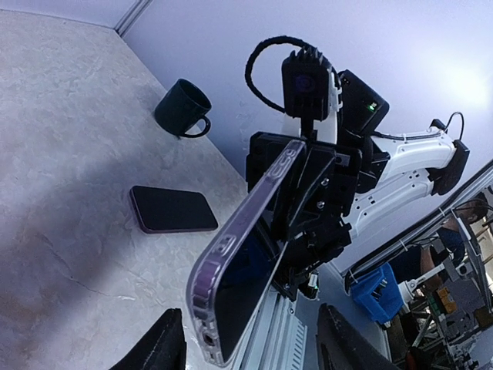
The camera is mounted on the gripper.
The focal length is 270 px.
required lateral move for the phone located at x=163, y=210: left
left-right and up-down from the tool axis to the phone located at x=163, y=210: left 11.5 cm, down 10.3 cm
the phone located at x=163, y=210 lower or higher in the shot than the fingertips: higher
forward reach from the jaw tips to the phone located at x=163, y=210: 25.0 cm
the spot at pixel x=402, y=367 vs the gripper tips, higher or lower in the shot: lower
